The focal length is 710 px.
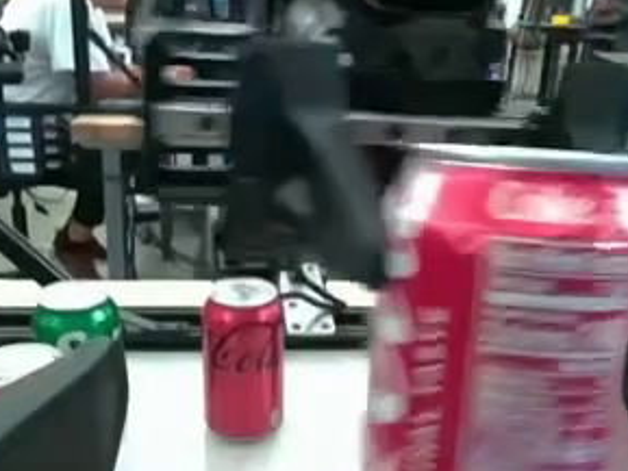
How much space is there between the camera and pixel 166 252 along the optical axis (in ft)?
9.557

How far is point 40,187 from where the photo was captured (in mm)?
2552

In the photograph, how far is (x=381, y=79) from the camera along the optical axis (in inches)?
9.08

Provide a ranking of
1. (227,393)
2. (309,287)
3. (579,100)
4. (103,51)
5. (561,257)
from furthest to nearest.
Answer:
(103,51)
(309,287)
(227,393)
(579,100)
(561,257)

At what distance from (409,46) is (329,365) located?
506 millimetres

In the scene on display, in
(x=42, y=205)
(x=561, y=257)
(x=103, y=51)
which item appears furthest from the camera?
(x=42, y=205)

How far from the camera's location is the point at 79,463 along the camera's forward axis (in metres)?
0.087

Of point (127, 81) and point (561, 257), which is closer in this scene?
point (561, 257)

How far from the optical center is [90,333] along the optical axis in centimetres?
53.5

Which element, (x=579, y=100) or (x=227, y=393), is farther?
(x=227, y=393)

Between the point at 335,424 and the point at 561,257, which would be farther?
the point at 335,424

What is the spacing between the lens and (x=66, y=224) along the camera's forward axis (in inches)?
107.08

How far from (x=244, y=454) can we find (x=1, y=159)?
6.448 ft

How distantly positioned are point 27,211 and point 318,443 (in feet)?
8.140

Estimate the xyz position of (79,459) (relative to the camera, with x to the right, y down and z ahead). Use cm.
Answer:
(-2.9, 2.8, 8.7)

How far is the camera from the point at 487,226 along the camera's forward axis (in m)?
0.123

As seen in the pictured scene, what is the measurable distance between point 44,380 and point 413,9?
18.5 centimetres

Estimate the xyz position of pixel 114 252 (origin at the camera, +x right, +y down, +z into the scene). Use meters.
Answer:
(-0.679, 0.060, 2.392)

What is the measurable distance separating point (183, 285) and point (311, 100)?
2.334ft

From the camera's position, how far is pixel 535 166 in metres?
0.130

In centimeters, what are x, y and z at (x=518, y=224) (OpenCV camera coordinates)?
(3.5, -0.2, 12.2)

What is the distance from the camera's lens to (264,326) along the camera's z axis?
21.74 inches

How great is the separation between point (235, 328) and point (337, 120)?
0.372 meters
